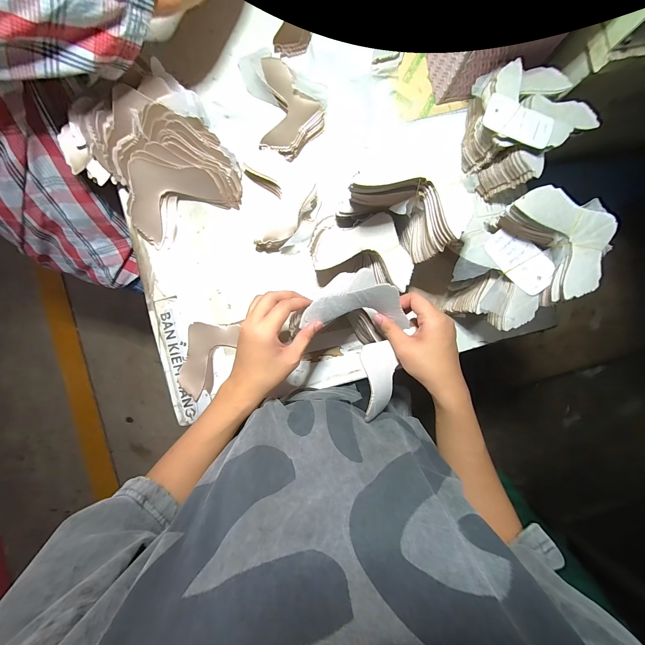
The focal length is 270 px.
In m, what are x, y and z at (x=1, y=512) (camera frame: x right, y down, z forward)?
(-1.588, 0.936, 1.351)

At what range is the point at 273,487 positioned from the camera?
0.252 metres

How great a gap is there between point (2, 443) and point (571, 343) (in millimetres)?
2905

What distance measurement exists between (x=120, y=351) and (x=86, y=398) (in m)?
0.267

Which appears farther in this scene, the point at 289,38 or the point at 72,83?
the point at 289,38

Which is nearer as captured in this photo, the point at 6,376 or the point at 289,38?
the point at 289,38

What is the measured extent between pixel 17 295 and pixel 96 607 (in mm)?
1775

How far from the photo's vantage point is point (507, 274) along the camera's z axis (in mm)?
395

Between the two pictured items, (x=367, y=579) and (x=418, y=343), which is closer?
(x=367, y=579)

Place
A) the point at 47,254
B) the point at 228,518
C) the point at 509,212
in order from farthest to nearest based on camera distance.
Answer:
the point at 47,254 > the point at 509,212 > the point at 228,518

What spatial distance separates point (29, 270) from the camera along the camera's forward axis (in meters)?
1.325

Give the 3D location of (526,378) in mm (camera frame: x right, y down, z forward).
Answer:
(1062, 291, 1424)

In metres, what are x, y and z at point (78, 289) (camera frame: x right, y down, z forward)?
(-1.170, -0.157, 1.311)

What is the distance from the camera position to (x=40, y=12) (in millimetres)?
274

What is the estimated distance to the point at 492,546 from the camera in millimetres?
230

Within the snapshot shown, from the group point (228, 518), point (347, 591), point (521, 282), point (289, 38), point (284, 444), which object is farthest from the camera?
point (289, 38)

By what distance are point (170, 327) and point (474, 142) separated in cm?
60.1

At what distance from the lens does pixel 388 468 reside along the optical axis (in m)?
0.278

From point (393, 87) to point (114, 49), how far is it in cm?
43.3

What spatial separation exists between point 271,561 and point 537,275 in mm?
454

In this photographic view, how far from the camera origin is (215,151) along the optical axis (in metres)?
0.447

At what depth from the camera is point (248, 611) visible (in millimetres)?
165

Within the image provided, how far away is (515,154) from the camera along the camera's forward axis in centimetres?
43.2
